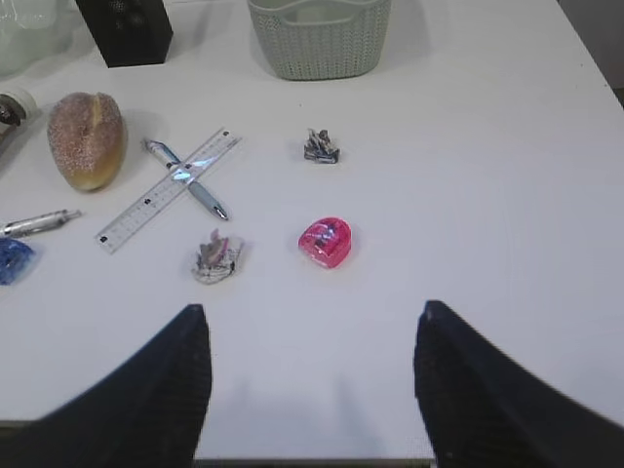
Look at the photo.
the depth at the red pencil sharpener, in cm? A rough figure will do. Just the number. 38
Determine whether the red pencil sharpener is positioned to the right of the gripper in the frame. yes
